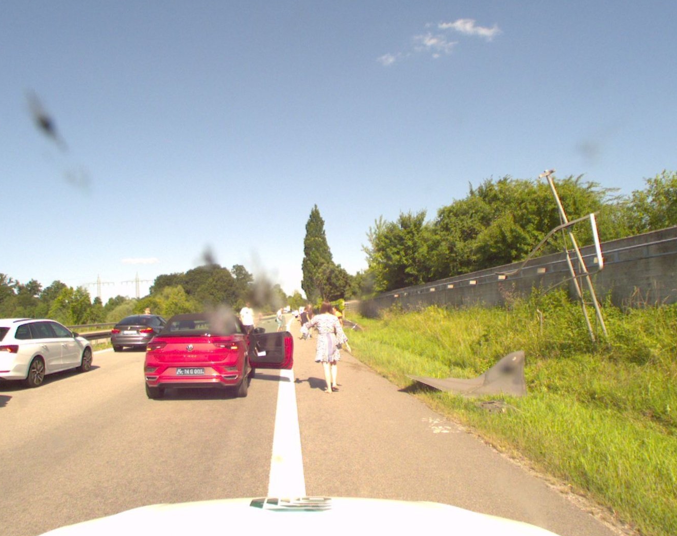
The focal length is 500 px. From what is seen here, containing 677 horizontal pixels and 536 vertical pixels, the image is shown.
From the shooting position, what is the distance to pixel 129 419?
267 inches

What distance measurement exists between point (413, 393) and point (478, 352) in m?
4.97

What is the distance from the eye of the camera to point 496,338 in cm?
1390

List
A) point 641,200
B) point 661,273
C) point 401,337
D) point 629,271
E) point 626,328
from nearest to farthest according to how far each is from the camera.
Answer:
point 626,328
point 661,273
point 629,271
point 641,200
point 401,337

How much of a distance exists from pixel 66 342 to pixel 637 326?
1186 centimetres

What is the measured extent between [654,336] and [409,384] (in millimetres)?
4085

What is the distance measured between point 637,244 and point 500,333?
4030mm

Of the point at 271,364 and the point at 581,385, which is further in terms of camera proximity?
the point at 271,364

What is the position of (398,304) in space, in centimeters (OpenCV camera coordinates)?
(356, 225, 3108)

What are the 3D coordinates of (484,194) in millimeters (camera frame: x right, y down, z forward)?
(6956, -3465, 25586)

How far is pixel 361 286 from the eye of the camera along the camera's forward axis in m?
54.4

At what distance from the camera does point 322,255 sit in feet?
217

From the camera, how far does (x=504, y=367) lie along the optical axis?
1080 centimetres

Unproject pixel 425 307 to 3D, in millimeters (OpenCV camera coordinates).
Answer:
(3806, 1805, 22968)

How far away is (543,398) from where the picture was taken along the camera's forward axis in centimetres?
834

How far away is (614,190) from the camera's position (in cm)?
2239

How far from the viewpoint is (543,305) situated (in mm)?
13277

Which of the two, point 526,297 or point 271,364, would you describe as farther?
point 526,297

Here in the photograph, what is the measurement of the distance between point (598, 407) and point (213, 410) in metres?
5.70

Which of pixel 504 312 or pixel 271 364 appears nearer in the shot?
pixel 271 364

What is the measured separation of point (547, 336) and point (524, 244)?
295 inches

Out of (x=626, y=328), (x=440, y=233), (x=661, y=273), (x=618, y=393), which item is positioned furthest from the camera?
(x=440, y=233)

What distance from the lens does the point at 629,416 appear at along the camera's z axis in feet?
23.9
